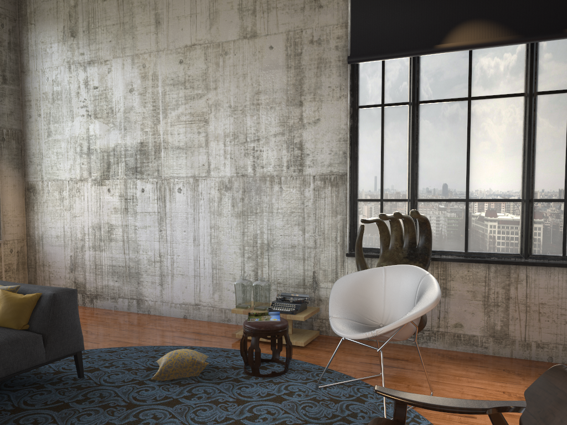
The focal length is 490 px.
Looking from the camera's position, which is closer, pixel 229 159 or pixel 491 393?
pixel 491 393

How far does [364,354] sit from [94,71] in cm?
527

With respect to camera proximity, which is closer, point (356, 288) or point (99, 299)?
point (356, 288)

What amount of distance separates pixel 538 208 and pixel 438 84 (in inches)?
63.3

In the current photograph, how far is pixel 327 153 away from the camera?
18.2 ft

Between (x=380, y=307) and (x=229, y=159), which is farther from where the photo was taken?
(x=229, y=159)

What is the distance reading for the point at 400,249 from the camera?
191 inches

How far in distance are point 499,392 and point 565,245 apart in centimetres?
167

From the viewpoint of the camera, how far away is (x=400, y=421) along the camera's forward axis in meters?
2.65

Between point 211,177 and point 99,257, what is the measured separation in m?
2.20

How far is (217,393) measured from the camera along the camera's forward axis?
13.2ft

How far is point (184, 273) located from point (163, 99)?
231 centimetres

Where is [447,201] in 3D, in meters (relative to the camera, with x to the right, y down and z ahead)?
(1.72, -0.28, 5.16)

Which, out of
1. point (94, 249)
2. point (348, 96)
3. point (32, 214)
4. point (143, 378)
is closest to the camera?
point (143, 378)

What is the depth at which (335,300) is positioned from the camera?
4.16 meters

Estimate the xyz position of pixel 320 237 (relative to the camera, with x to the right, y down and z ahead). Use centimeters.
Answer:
(42, 11, 566)

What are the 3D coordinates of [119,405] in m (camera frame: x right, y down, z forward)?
(-1.27, 1.37, 3.80)

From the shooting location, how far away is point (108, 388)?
163 inches

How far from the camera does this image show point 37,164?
24.4 ft

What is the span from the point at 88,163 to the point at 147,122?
118 centimetres

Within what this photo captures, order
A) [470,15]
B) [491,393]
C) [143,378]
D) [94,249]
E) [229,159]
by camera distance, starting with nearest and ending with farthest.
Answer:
[491,393] < [143,378] < [470,15] < [229,159] < [94,249]

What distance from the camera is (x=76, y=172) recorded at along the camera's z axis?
7.14m

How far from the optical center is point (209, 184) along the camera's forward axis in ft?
20.4
